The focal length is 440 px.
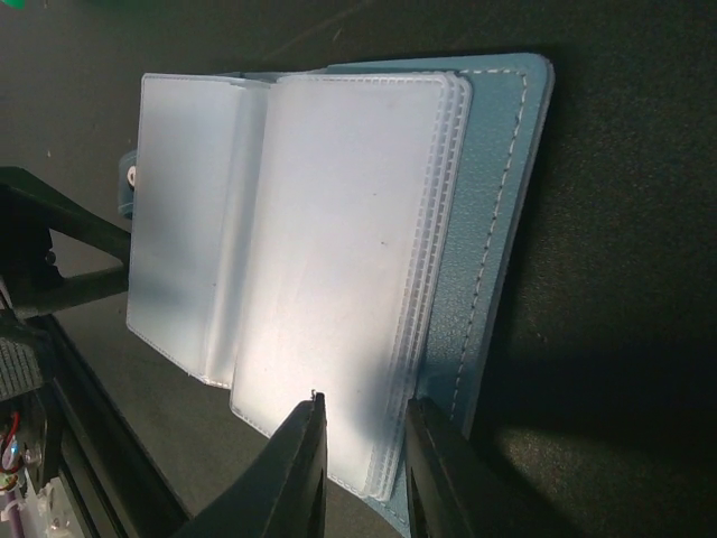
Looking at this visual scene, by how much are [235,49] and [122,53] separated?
112mm

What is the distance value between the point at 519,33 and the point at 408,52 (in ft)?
0.089

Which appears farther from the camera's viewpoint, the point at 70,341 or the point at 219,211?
the point at 70,341

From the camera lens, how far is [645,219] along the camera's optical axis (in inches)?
2.82

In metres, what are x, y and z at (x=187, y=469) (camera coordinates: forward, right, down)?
(0.181, -0.069, 0.082)

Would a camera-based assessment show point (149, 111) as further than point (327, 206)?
Yes

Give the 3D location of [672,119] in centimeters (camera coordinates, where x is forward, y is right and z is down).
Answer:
(6.9, 5.1, -2.4)

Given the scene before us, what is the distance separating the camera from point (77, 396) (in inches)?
11.29

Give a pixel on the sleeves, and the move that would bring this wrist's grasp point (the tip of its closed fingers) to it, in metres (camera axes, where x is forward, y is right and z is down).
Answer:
(336, 235), offset (0.010, -0.007, -0.042)

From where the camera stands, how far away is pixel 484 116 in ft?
0.270

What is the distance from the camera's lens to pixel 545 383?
0.271ft

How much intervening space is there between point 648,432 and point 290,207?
0.090 meters

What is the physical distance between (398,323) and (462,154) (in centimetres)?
3.7

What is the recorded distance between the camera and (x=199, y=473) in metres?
0.174

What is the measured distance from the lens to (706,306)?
66 mm

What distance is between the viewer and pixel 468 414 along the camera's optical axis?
3.46 inches

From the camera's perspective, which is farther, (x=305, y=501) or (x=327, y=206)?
(x=327, y=206)

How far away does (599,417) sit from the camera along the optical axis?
0.250 ft
